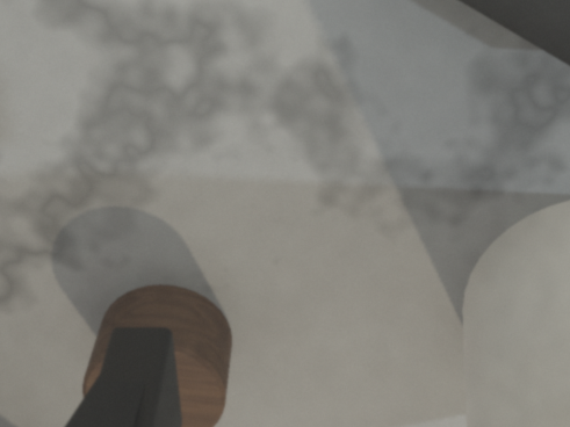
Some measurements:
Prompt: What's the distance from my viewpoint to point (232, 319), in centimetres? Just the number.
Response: 21.4

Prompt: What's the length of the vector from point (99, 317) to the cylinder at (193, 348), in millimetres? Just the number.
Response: 32

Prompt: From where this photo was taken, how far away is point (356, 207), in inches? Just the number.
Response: 7.8

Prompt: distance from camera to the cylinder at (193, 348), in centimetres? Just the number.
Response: 19.3

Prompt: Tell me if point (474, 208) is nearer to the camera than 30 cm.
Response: yes

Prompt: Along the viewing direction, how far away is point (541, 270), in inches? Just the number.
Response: 6.9

